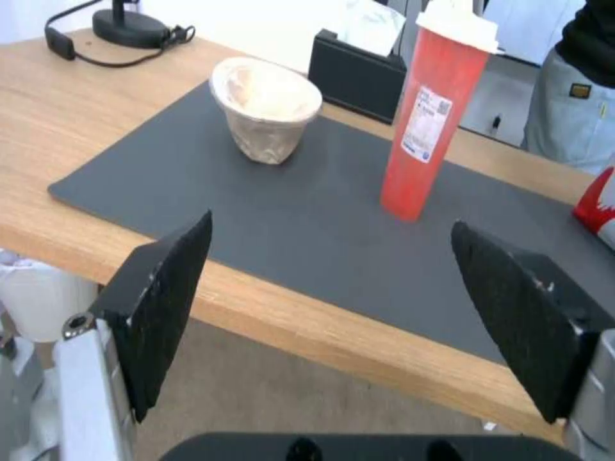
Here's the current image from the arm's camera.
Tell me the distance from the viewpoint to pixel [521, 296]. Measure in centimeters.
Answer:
Approx. 9.2 centimeters
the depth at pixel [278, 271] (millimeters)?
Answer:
Approx. 293 millimeters
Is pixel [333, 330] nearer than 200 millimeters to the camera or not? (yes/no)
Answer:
No
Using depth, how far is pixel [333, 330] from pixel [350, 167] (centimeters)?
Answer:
Approx. 25.8 centimeters
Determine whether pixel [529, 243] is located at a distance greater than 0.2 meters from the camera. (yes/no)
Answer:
Yes
